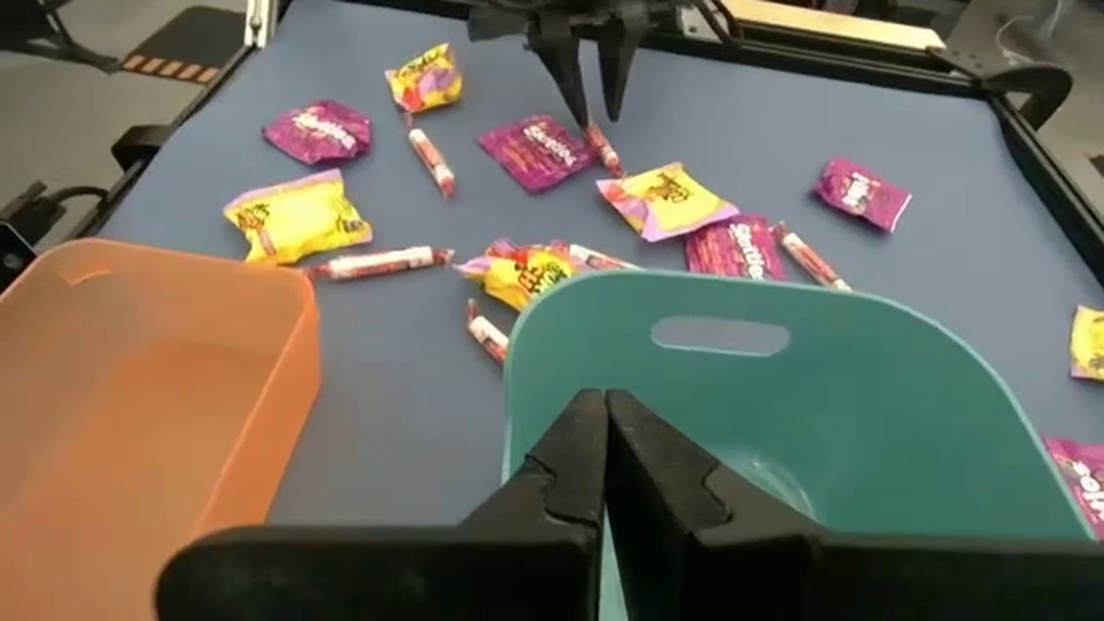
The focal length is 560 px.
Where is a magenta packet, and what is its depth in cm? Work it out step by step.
Position in the image: (319, 131)
Opposite edges: (269, 138), (369, 124)
Span in the image = √((369 - 269)² + (138 - 124)²) = 101 px
Physical span ≈ 7.5 cm
Distance = focal length × physical span / span in the image = 560 × 7.5 / 101 = 41.6 cm
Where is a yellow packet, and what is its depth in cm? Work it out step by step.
Position in the image: (297, 218)
Opposite edges: (245, 234), (351, 205)
Span in the image = √((351 - 245)² + (234 - 205)²) = 110 px
Physical span ≈ 6.6 cm
Distance = focal length × physical span / span in the image = 560 × 6.6 / 110 = 33.6 cm
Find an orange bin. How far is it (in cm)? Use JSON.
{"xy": [163, 373], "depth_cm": 29.5}
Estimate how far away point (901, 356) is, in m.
0.229
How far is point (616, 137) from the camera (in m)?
0.478
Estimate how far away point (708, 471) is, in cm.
7.1
